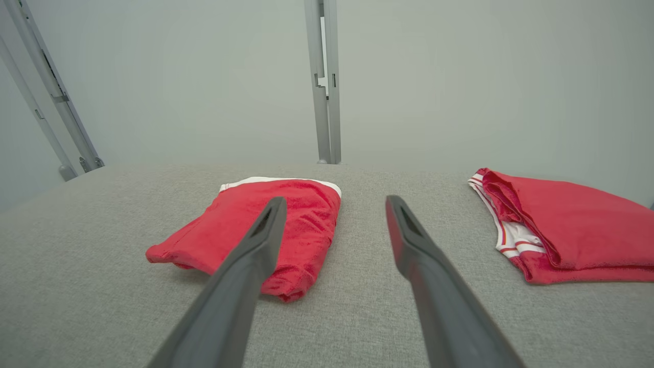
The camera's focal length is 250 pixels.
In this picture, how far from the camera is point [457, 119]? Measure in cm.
roughly 68.0 centimetres
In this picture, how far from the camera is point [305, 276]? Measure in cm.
roughly 22.1 centimetres
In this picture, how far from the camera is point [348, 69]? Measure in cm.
roughly 68.0 centimetres
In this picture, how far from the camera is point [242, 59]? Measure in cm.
roughly 73.7 centimetres
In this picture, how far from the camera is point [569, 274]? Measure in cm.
roughly 22.6 centimetres
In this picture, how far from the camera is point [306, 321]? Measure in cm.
roughly 21.4 centimetres
